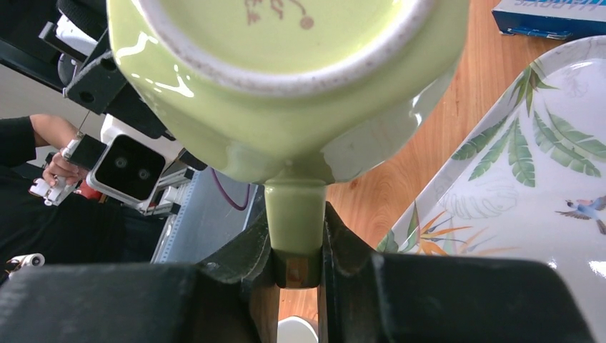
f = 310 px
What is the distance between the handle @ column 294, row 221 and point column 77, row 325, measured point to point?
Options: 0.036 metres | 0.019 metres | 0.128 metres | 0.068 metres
0.068 metres

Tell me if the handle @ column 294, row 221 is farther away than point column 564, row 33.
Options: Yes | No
No

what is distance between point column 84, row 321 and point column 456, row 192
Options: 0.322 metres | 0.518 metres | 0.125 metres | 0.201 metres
0.322 metres

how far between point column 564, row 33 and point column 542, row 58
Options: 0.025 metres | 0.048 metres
0.025 metres

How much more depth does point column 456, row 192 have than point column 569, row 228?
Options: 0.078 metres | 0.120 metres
0.078 metres

